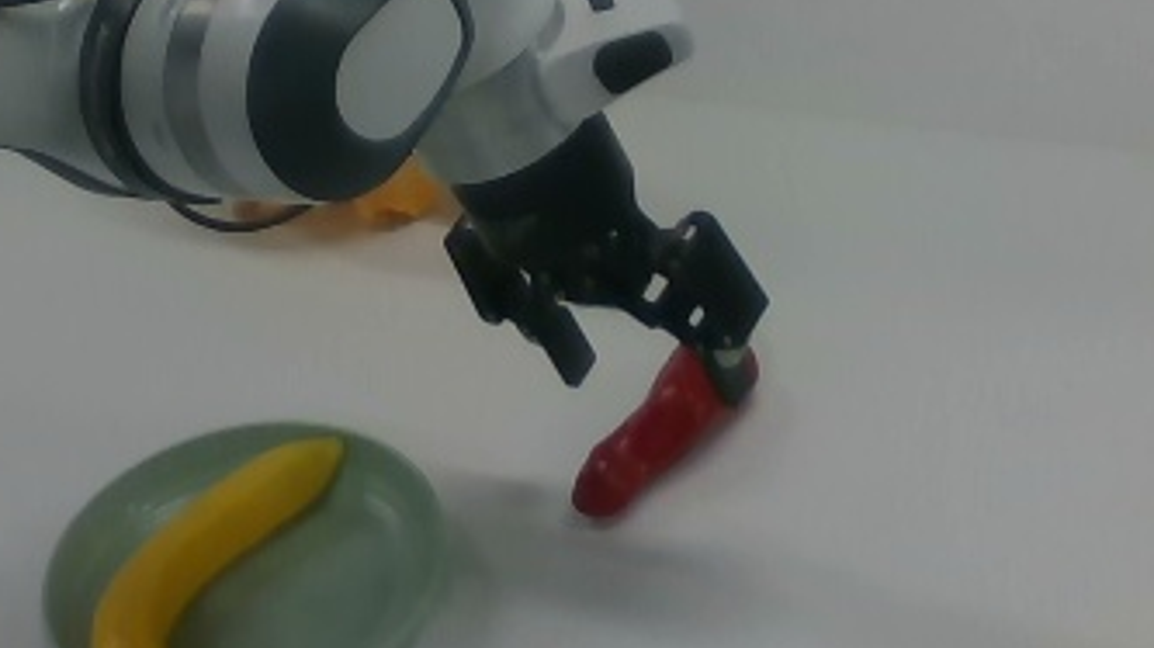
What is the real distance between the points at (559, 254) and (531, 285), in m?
0.055
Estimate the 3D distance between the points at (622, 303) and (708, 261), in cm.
5.0
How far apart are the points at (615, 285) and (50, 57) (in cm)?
27.1
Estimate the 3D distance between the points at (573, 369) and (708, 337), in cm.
10.5
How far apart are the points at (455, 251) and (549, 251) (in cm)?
8.7
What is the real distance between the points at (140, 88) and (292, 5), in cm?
7.4
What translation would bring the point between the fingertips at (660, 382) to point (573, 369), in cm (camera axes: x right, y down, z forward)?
-3.9, -0.4, 2.2
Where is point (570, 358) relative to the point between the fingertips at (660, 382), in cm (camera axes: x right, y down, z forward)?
-4.1, -1.0, 2.0
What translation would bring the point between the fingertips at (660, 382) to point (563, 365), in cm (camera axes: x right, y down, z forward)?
-4.4, -0.7, 1.6
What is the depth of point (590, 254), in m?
0.927
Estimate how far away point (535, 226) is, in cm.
89.4
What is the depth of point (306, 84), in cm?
75.5
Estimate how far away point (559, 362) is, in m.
1.007
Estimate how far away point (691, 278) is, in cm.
89.7
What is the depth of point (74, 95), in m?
0.821
